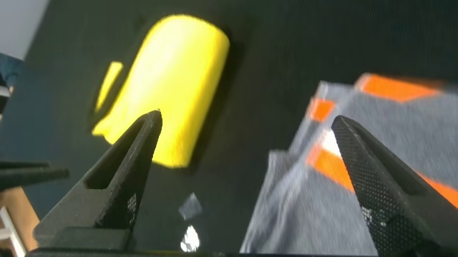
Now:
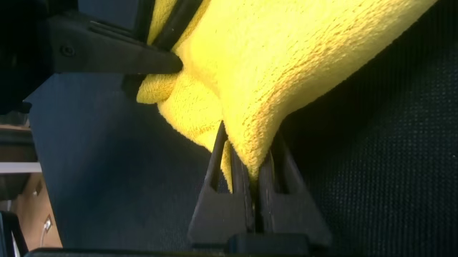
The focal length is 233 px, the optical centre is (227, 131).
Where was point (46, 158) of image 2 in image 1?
[35, 194]
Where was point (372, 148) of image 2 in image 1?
[208, 138]
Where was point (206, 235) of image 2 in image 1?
on the gripper
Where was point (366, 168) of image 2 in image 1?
[207, 146]
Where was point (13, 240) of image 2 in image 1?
out of view
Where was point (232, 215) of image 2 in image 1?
on the gripper
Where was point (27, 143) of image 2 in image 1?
out of view
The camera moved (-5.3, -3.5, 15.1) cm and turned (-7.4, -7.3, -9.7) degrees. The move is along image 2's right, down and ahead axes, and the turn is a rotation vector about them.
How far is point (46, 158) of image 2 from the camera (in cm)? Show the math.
Same point in image 1: (35, 194)
Lens distortion: small
With the camera's turn undone = (35, 194) rotated by (7.4, 7.3, 9.7) degrees = (78, 131)
Shift in x = 78 - 46 = 32 px
Pixels from centre = 78 - 227 = -149 px
Depth = (focal length * move right - pixels from centre * move ahead) / shift = (233 * (-5.3) - (-149) * 15.1) / 32 = (-1234.9 - (-2249.9)) / 32 = 1015 / 32 = 31.7 cm
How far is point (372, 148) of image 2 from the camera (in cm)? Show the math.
Same point in image 1: (208, 138)
Lens distortion: small
With the camera's turn undone = (208, 138) rotated by (7.4, 7.3, 9.7) degrees = (239, 107)
Shift in x = 239 - 372 = -133 px
Pixels from centre = 239 - 227 = 12 px
Depth = (focal length * move right - pixels from centre * move ahead) / shift = (233 * (-5.3) - 12 * 15.1) / (-133) = (-1234.9 - 181.2) / (-133) = -1416.1 / (-133) = 10.6 cm
